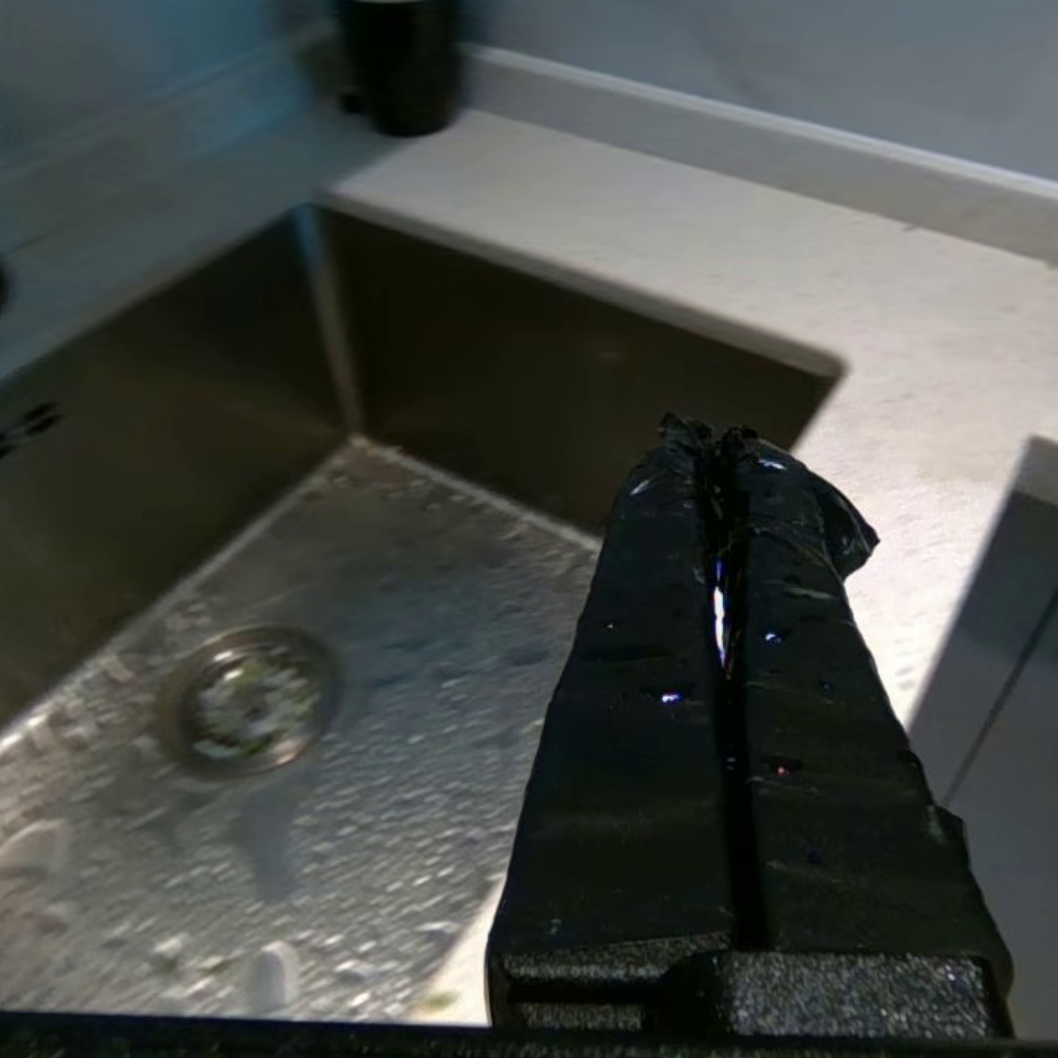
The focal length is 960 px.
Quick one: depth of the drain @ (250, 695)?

0.62 metres from the camera.

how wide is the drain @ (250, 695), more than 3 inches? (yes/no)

Yes

